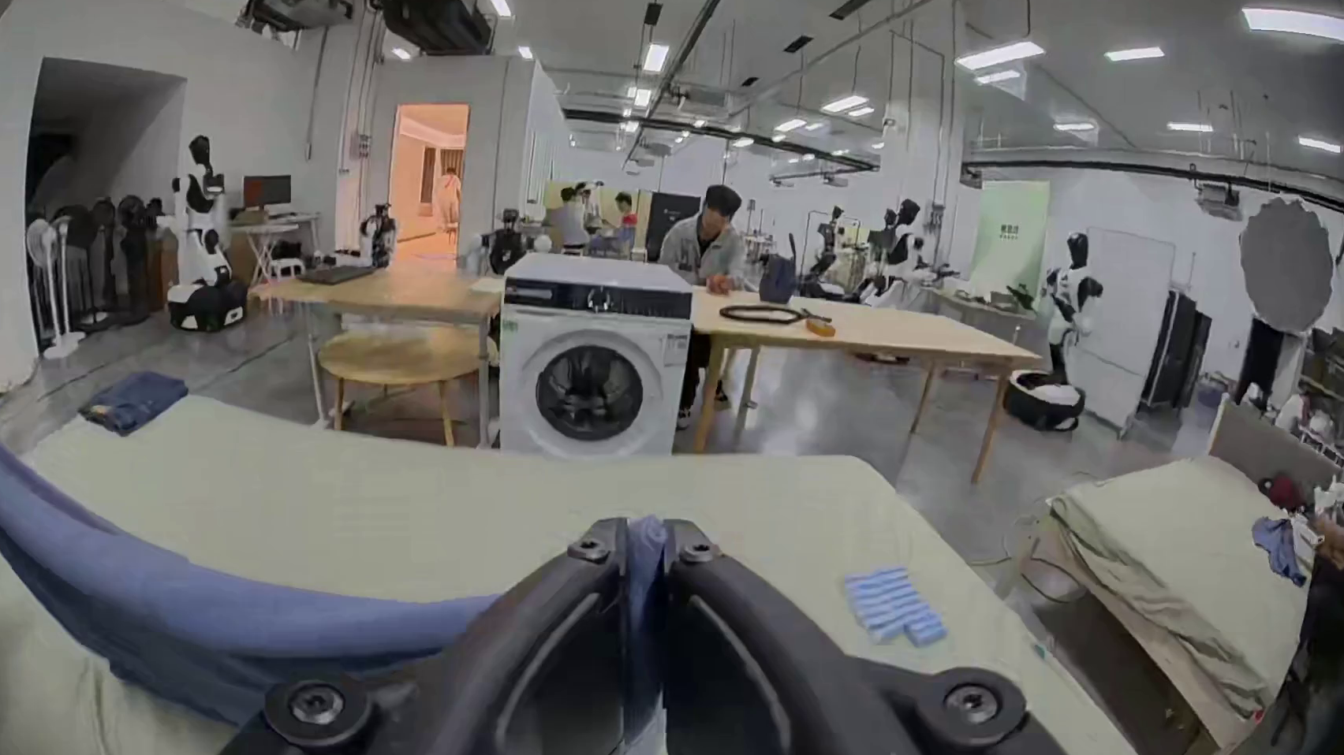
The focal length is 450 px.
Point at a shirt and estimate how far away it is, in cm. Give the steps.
Location: (681, 251)
Edge pixels: (660, 246), (744, 254)
Apparent span = sqrt((744 - 660)^2 + (254 - 246)^2) = 84 px
Real span: about 46.8 cm
Depth = focal length * real span / apparent span = 450 * 46.8 / 84 = 250.7 cm
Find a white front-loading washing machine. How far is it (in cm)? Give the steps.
Location: (592, 331)
Edge pixels: (500, 350), (684, 367)
Apparent span = sqrt((684 - 500)^2 + (367 - 350)^2) = 185 px
Real span: about 57.8 cm
Depth = focal length * real span / apparent span = 450 * 57.8 / 185 = 140.6 cm
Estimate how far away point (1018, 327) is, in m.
3.234
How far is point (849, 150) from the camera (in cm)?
712.9
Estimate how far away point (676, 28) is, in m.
7.475
